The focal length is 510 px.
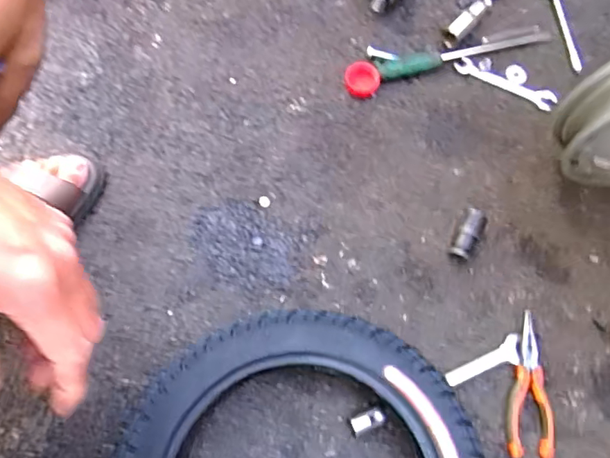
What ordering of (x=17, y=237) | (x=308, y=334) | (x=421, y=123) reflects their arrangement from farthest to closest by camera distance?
1. (x=421, y=123)
2. (x=308, y=334)
3. (x=17, y=237)

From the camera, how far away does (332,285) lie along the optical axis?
612 mm

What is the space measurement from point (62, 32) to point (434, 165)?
54.3cm

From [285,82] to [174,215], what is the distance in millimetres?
237

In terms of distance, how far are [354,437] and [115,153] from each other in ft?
1.492

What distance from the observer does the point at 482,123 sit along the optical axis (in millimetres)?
681

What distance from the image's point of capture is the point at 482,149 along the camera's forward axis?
67.1 cm

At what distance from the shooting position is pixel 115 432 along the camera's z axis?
555mm

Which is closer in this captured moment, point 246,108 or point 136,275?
point 136,275

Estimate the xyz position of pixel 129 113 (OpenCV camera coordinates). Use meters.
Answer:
(-0.233, -0.152, 0.675)

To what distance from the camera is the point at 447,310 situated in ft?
1.981

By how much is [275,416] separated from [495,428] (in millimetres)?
246

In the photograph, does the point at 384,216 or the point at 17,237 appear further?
the point at 384,216

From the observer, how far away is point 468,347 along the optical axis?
58.6 centimetres

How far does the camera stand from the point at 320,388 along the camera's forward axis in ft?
1.888

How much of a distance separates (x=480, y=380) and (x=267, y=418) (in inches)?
9.58

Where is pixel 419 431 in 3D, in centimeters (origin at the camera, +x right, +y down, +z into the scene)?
(11.2, 19.9, 50.0)

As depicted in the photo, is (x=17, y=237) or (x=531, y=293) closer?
(x=17, y=237)

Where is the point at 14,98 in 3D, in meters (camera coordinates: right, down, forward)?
(-0.222, -0.100, 0.390)

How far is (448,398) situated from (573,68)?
19.43 inches

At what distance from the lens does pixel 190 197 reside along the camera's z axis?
0.642 meters

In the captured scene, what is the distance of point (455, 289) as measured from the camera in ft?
2.009

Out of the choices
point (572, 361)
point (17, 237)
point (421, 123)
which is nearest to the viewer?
point (17, 237)
